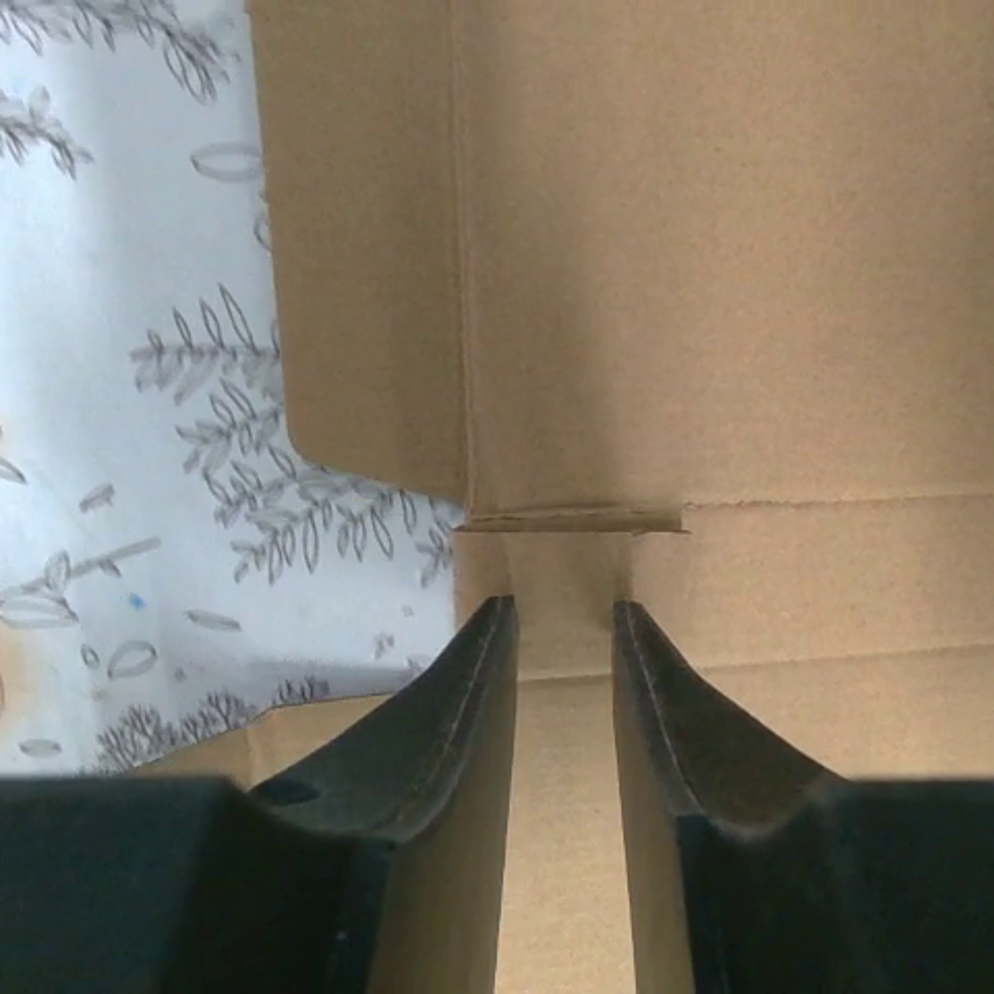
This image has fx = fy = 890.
(1) The cardboard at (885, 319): still ahead of the fingertips after they advance 2 centimeters in the direction they face? (yes/no)
Solution: Yes.
(2) Check whether the end effector's approach axis comes within 3.3 centimeters of the cardboard. (yes/no)
Solution: No.
